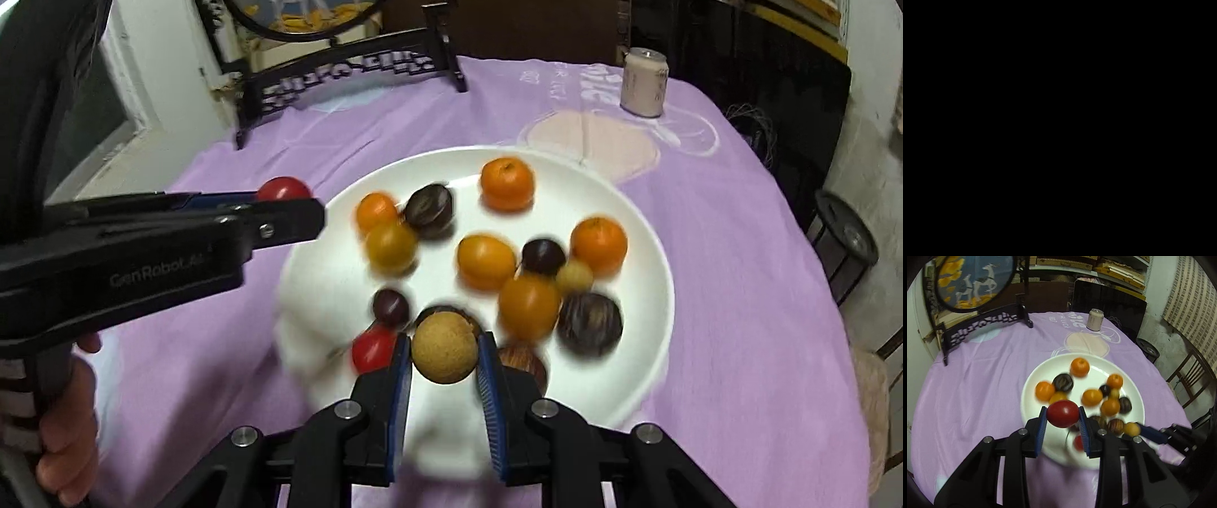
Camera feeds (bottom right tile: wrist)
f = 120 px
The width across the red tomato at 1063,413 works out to 0.03 meters.
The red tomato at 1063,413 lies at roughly 0.10 meters from the camera.
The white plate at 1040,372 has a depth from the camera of 0.25 meters.
